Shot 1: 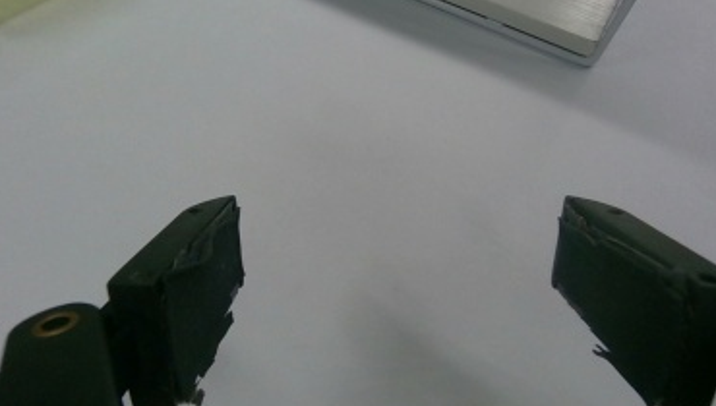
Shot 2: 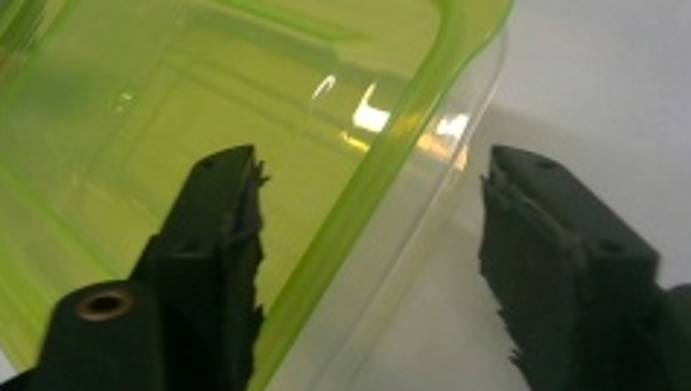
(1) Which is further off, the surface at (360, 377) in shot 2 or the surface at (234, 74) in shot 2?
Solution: the surface at (234, 74) in shot 2
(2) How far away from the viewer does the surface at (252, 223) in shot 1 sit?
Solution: ~16.1cm
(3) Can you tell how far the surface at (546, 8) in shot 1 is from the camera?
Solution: ~23.5cm
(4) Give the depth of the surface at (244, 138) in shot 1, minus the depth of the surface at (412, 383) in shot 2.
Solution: 4.9cm
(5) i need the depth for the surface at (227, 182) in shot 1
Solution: ~17.1cm
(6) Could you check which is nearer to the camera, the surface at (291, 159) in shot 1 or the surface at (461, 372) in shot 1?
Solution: the surface at (461, 372) in shot 1
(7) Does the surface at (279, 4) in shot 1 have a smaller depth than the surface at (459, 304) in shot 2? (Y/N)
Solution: N
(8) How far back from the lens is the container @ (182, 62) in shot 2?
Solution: ~17.1cm
